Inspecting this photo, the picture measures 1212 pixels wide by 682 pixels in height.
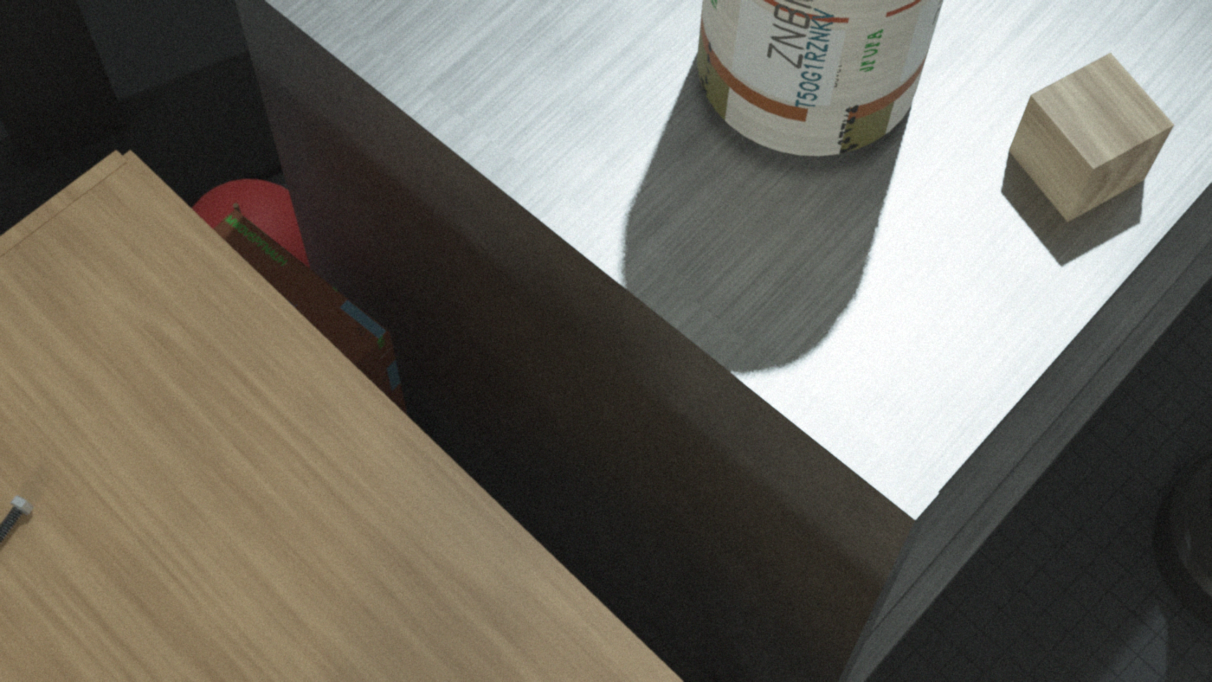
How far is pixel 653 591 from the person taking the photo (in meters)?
0.762

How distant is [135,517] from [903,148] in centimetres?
26.9

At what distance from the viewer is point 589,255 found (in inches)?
21.83

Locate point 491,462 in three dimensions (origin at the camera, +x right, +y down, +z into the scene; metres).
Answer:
(-0.052, 0.055, 0.802)

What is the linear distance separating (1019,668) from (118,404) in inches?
17.31

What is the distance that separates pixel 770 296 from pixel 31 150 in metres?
0.487

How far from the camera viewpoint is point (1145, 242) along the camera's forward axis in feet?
1.837

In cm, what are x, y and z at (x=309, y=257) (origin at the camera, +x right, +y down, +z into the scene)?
(-13.1, -3.7, 77.9)

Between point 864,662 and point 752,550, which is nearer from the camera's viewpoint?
point 752,550

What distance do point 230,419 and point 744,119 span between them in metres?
0.187

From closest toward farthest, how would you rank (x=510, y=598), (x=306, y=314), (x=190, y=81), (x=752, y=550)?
(x=510, y=598) < (x=752, y=550) < (x=306, y=314) < (x=190, y=81)

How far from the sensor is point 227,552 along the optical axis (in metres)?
0.530

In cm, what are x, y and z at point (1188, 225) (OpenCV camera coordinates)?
(24.0, -4.8, 72.8)

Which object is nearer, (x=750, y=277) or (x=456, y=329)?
(x=750, y=277)

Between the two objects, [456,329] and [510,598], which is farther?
[456,329]

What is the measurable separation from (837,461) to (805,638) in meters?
0.154

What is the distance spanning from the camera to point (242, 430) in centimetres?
54.8

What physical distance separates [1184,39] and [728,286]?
184 millimetres

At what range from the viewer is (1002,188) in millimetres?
568

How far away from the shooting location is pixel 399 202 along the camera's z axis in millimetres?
644

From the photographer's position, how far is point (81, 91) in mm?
869

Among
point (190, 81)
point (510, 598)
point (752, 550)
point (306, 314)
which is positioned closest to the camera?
point (510, 598)

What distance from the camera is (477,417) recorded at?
767mm
